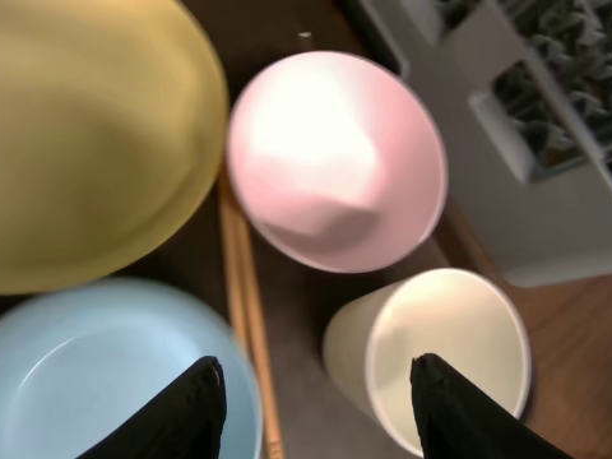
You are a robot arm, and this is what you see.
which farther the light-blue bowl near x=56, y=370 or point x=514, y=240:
point x=514, y=240
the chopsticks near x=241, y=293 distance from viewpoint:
22.8 centimeters
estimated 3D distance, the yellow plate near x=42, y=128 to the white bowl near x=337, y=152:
16.1 centimeters
